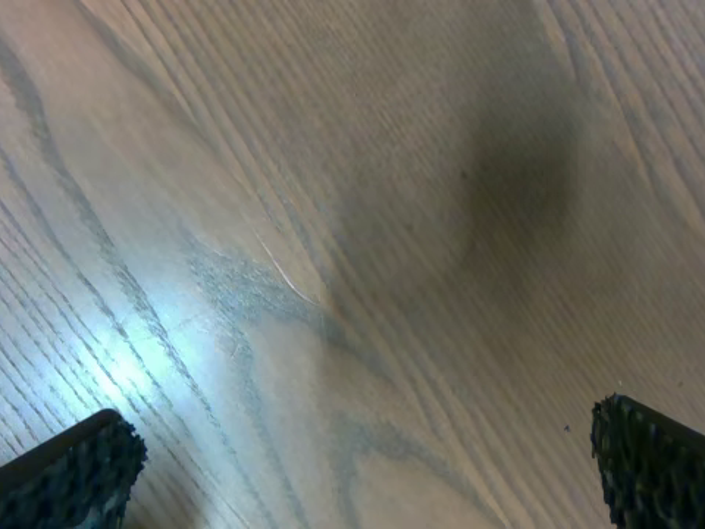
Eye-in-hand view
Does the surface at (661, 504) appear deeper in the image than the surface at (275, 216)? True or false?
false

Please report the distance between the lens and the surface at (429, 413). Give it in cm.
24.5cm

Compute the depth of the surface at (407, 393) in camera coordinates. Give it in cm.
24.4cm

distance camera the surface at (304, 135)
Give it in cm.
24.4cm

What's the distance from my viewpoint to the surface at (113, 441) (cm)?
8.9cm

the depth at the surface at (348, 43) (cm)?
24.9cm

